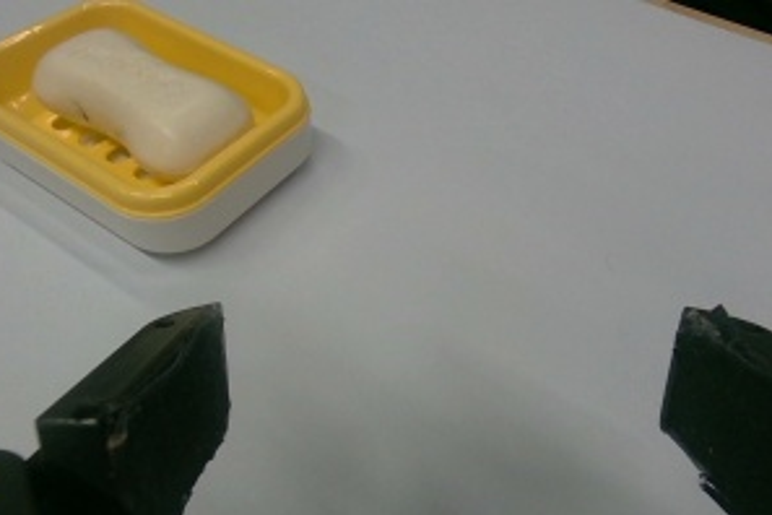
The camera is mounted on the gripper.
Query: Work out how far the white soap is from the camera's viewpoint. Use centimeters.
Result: Roughly 21.1 cm
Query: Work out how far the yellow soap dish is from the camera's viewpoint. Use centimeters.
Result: Roughly 19.6 cm
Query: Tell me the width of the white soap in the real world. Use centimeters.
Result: Roughly 3.8 cm
